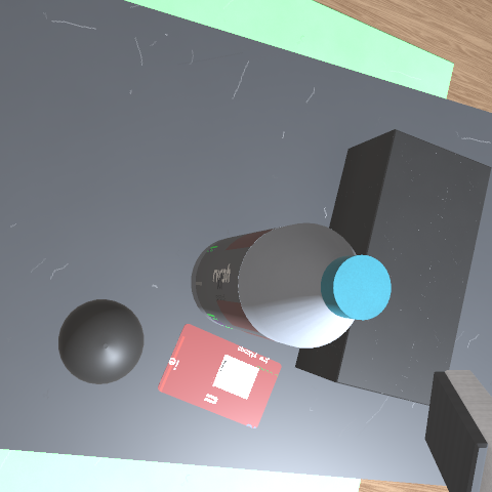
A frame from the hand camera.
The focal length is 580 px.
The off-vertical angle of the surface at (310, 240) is 29 deg.
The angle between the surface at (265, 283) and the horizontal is 61 deg.
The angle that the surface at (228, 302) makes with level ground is 90 deg.
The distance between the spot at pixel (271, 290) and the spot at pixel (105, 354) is 127 mm.
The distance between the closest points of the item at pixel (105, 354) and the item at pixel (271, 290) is 47 mm.
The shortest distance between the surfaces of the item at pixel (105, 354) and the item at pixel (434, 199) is 128 mm.
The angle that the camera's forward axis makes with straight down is 19 deg.
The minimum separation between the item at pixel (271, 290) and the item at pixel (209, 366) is 9 mm.
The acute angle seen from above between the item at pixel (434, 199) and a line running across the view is 75 deg.
